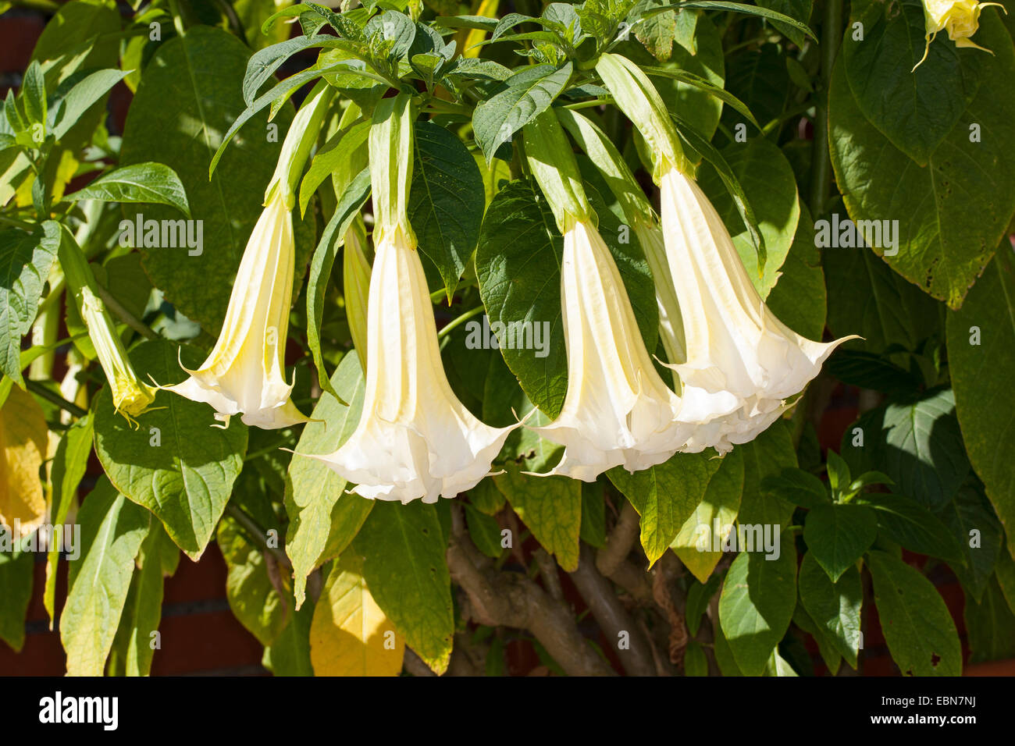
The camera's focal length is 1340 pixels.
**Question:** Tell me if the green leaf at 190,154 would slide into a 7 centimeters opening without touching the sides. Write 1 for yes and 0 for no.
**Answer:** 0

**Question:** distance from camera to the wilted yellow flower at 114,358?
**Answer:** 0.960 meters.

